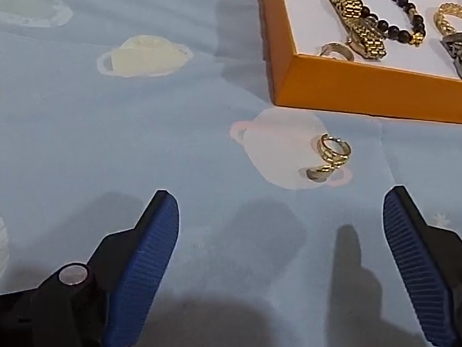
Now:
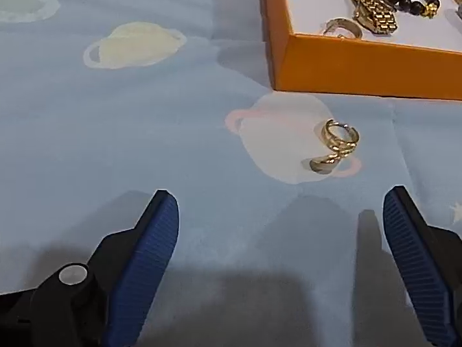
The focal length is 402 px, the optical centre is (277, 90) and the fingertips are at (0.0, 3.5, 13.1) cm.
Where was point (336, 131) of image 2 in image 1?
[330, 144]
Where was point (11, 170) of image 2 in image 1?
[25, 166]
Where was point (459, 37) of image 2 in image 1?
[443, 65]
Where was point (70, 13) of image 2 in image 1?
[82, 22]
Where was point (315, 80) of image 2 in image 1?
[312, 98]
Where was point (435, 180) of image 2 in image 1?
[418, 192]
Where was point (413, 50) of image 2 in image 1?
[402, 73]
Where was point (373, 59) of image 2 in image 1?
[365, 80]
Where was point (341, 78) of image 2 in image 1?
[336, 96]
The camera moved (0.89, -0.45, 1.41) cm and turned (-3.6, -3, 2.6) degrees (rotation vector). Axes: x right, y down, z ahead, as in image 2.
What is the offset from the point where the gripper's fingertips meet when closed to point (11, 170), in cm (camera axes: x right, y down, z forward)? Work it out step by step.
In image 1: (25, 166)
Lens distortion: too large to triangulate
Estimated depth ≈ 11.7 cm
Right of the camera ≈ -9.4 cm
Down from the camera ≈ 2.9 cm
Offset = (right, down, depth) − fingertips = (-9.4, 2.9, 11.7) − (0.0, 3.5, 13.1) = (-9.4, -0.6, -1.4) cm
Between the fingers? no
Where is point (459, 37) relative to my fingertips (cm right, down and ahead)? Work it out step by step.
In image 1: (443, 65)
Lens distortion: too large to triangulate
Estimated depth ≈ 22.6 cm
Right of the camera ≈ 11.1 cm
Down from the camera ≈ -3.2 cm
Offset = (right, down, depth) − fingertips = (11.1, -3.2, 22.6) − (0.0, 3.5, 13.1) = (11.1, -6.7, 9.5) cm
Between the fingers? no
